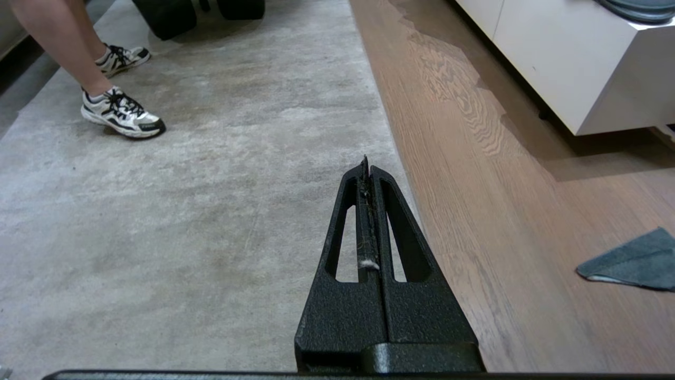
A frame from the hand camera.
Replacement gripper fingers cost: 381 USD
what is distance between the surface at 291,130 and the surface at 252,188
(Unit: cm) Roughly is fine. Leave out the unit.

28

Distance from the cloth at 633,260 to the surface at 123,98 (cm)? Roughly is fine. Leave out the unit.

154

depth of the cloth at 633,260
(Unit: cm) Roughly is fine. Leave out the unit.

80

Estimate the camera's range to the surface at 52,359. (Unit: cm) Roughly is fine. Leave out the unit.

75

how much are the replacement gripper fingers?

381 USD

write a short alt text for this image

A black gripper points down over a floor, with a person's sneakers off to the left.

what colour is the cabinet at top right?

The cabinet is white.

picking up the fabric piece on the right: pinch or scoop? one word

Pinch

